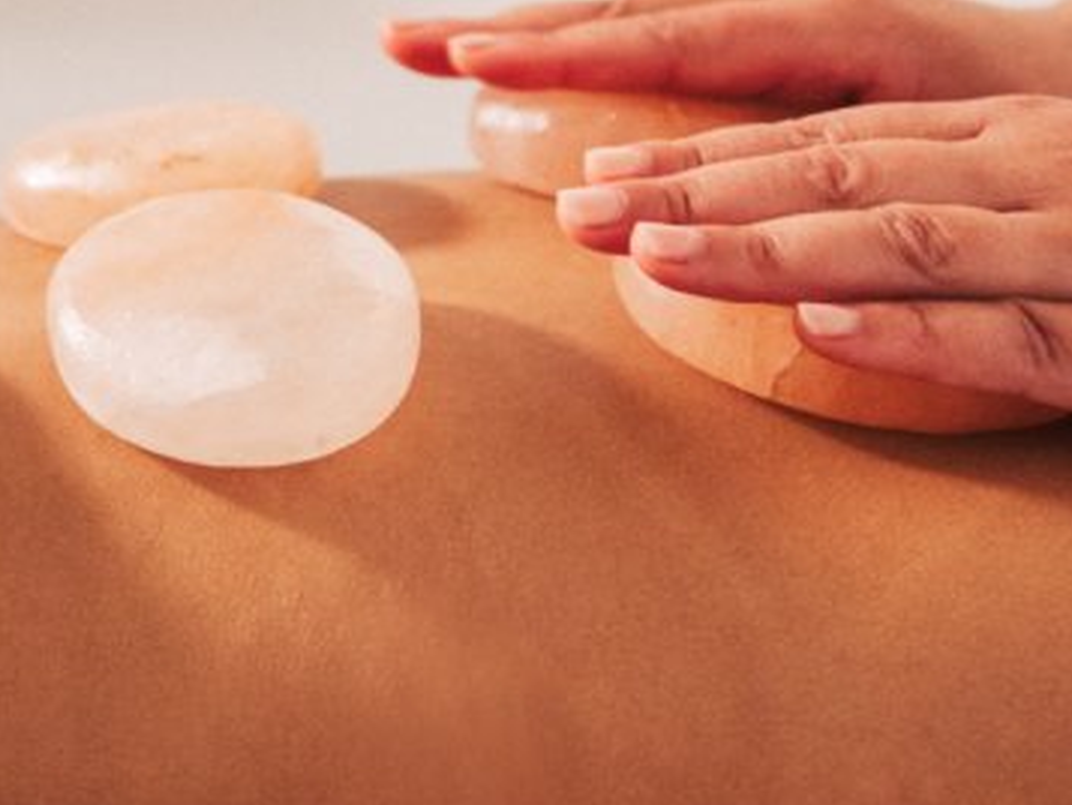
**Width across the oval smooth stone @ column 235, row 328, please. Measure in metres.**
0.082

**depth of the oval smooth stone @ column 235, row 328
Measure in metres.**
0.456

